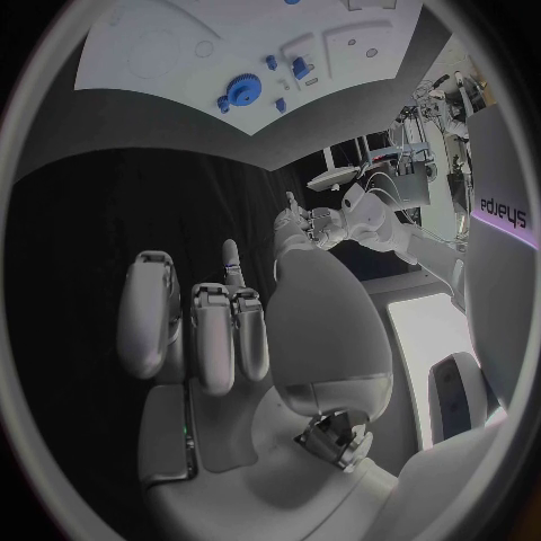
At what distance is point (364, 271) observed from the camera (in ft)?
8.299

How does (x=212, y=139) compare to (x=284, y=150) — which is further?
(x=284, y=150)

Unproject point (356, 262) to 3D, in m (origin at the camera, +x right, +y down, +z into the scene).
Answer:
(1.685, -0.120, 2.563)

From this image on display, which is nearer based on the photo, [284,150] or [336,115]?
[336,115]

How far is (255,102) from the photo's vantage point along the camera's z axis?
23.0 cm

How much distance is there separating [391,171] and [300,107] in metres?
1.503

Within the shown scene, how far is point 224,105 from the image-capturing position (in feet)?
0.638

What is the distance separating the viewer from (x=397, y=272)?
7.397 ft

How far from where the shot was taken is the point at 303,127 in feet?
1.285

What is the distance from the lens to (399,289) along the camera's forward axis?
213.5cm

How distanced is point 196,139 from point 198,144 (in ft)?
0.088

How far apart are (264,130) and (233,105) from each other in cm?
18.1

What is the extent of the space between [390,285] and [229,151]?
301.9 centimetres

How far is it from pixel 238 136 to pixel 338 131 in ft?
1.262

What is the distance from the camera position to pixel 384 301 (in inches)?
79.37

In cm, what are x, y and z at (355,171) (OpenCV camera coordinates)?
(101.4, -90.4, 142.9)

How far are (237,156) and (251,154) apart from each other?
6.0cm

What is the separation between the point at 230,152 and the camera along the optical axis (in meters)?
0.419

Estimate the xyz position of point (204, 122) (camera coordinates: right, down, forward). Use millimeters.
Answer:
(-130, -244, 239)

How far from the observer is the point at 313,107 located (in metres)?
0.293
